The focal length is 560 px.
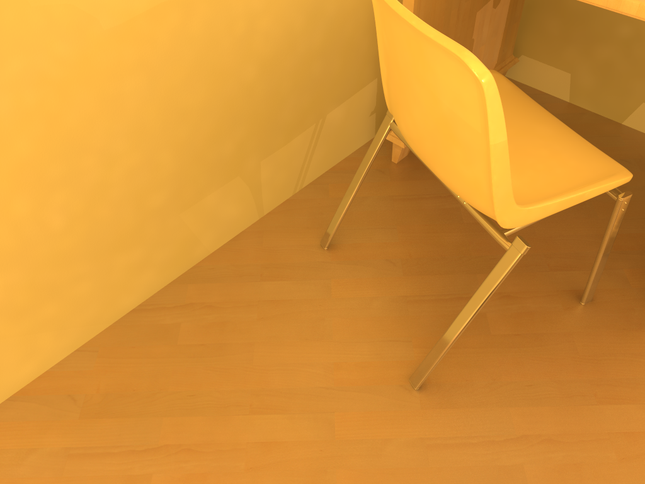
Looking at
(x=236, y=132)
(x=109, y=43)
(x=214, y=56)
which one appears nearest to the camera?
(x=109, y=43)

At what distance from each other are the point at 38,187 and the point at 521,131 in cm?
105

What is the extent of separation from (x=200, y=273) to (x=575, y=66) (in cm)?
146

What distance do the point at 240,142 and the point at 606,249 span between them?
935 millimetres

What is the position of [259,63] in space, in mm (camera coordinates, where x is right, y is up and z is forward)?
(-158, 443, 1391)

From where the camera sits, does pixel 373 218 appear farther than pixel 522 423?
Yes

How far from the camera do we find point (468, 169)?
3.40 ft

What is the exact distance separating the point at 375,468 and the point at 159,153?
86 cm

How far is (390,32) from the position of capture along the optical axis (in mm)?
1054

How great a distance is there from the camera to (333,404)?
1.30 m

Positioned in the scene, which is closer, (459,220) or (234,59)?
(234,59)

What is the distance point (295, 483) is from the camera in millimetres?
1190

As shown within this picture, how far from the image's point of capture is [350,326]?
4.74 ft

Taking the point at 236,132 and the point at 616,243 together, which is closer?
the point at 236,132

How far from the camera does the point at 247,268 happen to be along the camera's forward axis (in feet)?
5.21

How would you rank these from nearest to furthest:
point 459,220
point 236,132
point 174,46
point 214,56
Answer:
point 174,46
point 214,56
point 236,132
point 459,220

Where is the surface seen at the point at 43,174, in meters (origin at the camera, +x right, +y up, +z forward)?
(-0.56, 0.13, 1.12)

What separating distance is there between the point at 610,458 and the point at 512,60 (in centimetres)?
141

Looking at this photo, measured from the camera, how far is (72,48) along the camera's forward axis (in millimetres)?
1033

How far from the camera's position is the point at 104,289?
140cm

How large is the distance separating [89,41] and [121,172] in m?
0.30

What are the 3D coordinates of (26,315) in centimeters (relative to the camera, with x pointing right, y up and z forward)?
(-67, -17, 127)

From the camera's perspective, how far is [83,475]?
4.00 ft
